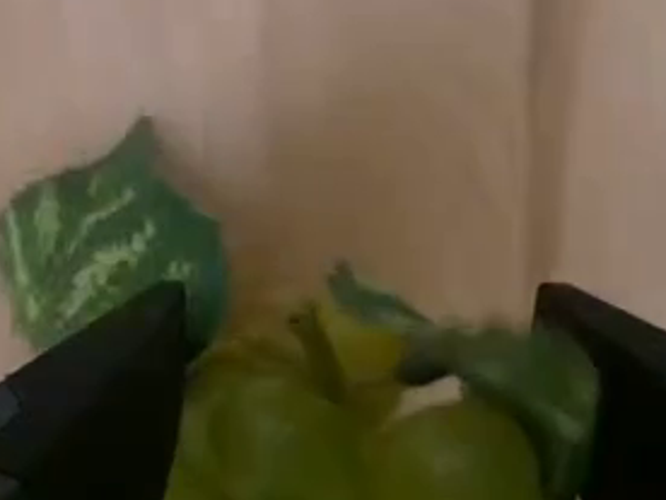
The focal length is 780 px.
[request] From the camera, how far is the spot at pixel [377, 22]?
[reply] 13.5 centimetres.
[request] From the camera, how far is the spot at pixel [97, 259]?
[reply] 11.9 centimetres.
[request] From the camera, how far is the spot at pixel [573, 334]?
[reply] 9.6 centimetres.
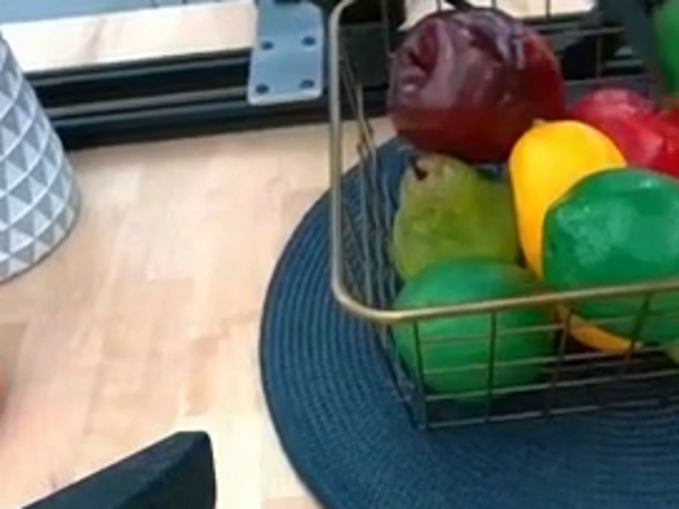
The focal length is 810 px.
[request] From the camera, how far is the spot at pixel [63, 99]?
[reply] 61.2 centimetres.
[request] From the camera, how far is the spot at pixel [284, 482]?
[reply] 37.8 centimetres.
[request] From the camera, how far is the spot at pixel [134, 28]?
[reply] 68.9 centimetres.
